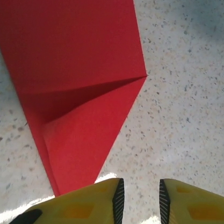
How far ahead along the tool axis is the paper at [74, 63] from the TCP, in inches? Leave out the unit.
2.9
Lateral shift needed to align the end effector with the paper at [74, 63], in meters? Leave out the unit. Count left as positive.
+0.047
